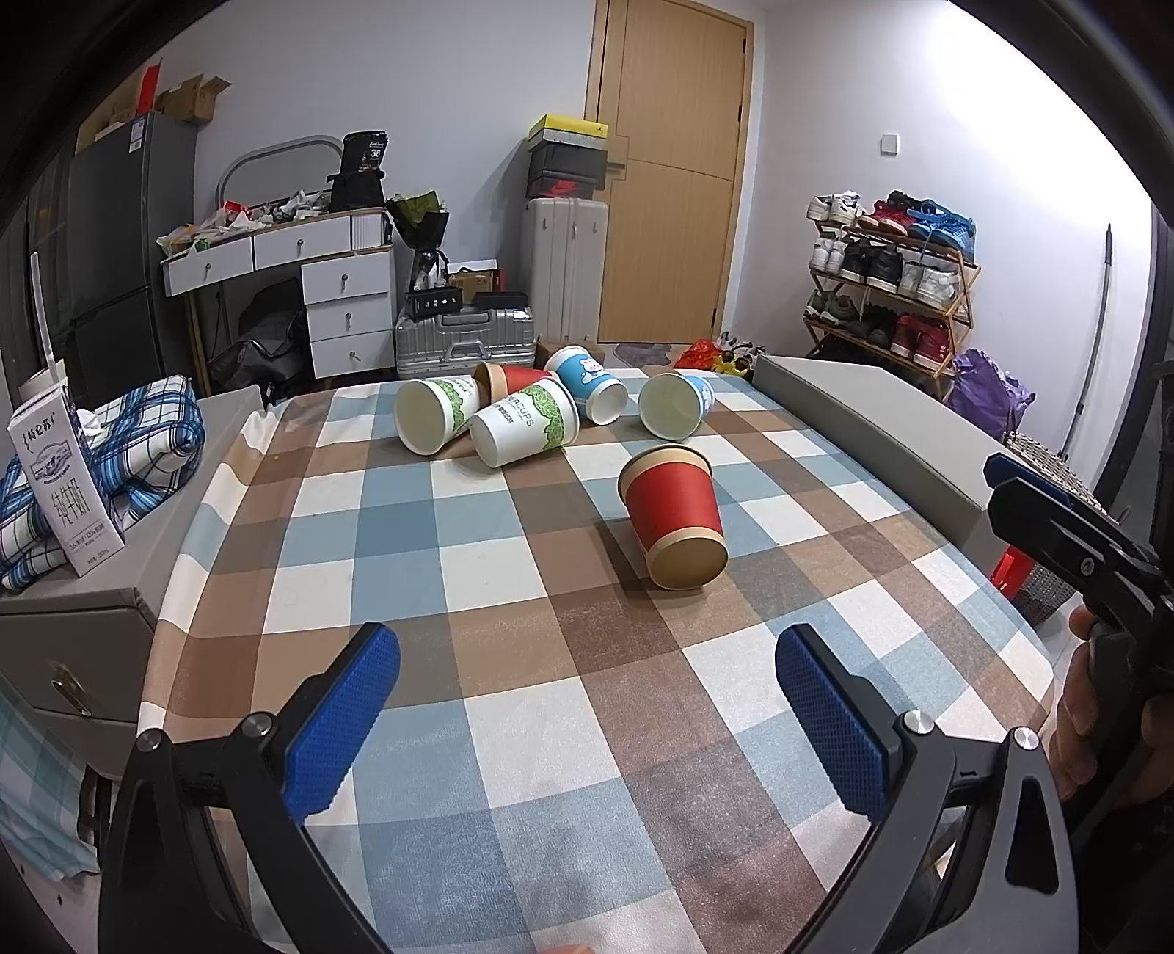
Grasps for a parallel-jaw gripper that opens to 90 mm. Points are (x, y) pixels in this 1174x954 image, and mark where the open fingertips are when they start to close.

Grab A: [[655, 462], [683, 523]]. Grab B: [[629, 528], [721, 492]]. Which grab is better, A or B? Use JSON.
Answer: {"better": "B", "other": "finger_hits_object"}

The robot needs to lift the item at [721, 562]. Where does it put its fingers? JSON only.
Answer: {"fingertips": [[615, 514], [722, 517]]}

